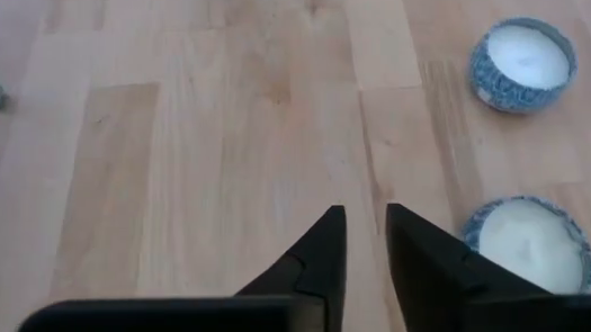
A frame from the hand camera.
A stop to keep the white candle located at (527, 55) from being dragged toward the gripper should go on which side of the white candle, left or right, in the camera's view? left
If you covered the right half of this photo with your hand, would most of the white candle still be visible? no
